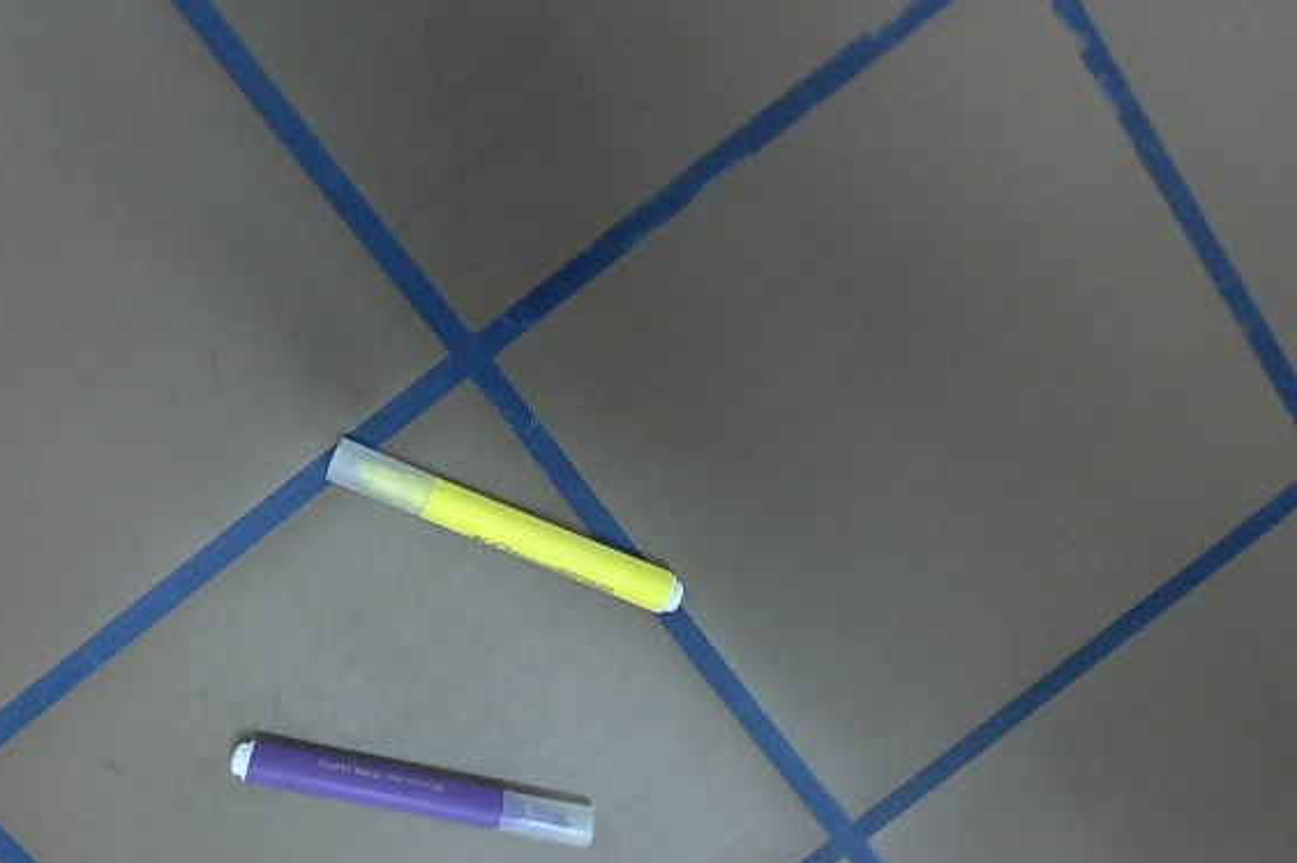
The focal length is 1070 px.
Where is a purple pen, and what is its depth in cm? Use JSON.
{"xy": [273, 762], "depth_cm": 38.1}
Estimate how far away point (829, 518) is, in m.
0.397
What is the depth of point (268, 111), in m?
0.351
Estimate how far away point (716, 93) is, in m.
0.365
